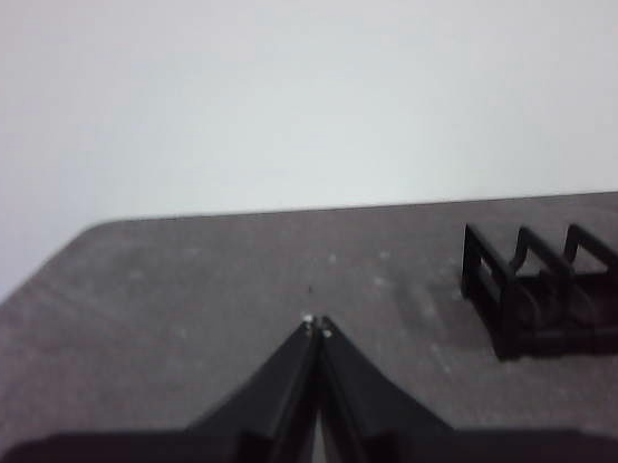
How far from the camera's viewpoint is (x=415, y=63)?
2.470ft

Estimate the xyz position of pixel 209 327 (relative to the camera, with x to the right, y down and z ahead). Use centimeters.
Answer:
(-9.9, 9.6, 50.6)

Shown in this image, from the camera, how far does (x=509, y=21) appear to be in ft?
2.403

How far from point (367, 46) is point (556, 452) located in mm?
751

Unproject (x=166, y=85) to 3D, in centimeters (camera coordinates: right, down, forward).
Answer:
(-20.9, -21.5, 75.1)

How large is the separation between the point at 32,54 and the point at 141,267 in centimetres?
35.4

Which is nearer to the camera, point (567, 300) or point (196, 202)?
point (567, 300)

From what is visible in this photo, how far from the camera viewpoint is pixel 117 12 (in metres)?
0.713

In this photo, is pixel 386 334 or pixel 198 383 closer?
pixel 198 383

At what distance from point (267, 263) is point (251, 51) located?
0.319 metres

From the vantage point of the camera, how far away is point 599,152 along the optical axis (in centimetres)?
80.9

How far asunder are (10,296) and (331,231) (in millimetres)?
409

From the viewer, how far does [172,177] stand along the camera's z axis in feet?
2.635

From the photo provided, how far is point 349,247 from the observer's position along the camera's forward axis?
2.223 ft

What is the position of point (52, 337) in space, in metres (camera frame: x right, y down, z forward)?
(-0.250, 0.104, 0.502)

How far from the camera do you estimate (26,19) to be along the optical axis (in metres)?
0.709

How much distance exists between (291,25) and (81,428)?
0.580 m

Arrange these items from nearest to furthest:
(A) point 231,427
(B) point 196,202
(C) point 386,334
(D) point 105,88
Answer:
(A) point 231,427 → (C) point 386,334 → (D) point 105,88 → (B) point 196,202

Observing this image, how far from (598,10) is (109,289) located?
0.765 m

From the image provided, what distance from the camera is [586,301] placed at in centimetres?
46.2

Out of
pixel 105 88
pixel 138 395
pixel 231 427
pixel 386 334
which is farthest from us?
pixel 105 88

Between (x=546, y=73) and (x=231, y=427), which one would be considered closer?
(x=231, y=427)

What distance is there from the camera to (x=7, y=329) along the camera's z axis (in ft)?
1.707
